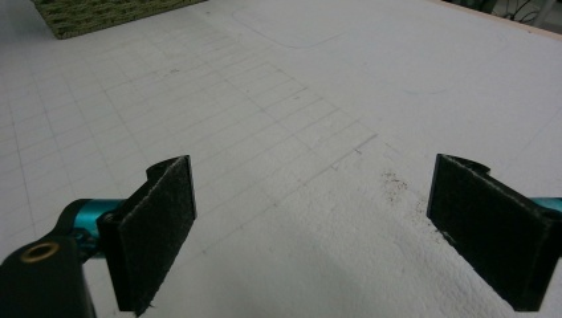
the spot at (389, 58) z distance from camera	28.7 cm
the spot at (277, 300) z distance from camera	13.8 cm
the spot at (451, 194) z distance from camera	7.4 cm
